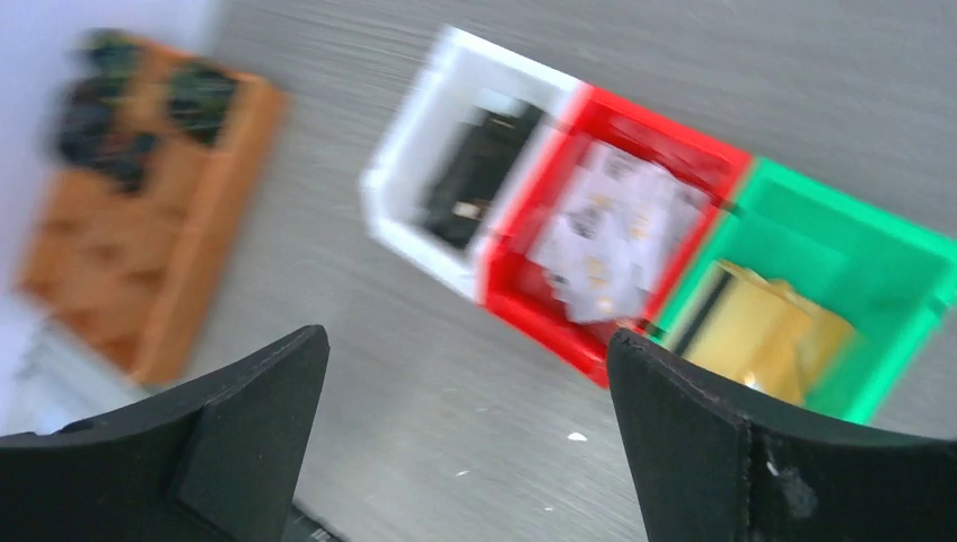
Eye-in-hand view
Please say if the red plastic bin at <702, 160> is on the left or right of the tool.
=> right
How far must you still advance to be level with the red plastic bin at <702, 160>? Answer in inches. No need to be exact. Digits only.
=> 7
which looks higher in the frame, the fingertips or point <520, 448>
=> the fingertips
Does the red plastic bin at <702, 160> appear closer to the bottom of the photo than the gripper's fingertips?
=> no
